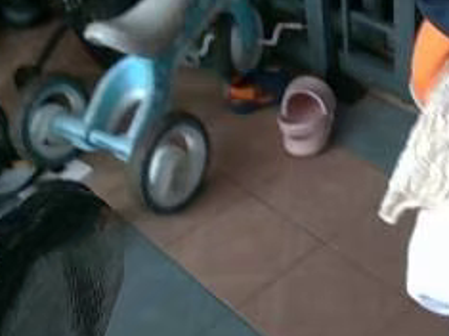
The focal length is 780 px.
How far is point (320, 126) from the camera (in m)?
1.35
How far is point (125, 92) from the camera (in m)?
1.34
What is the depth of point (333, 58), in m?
1.50
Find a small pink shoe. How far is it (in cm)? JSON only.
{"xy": [310, 104], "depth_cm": 141.1}
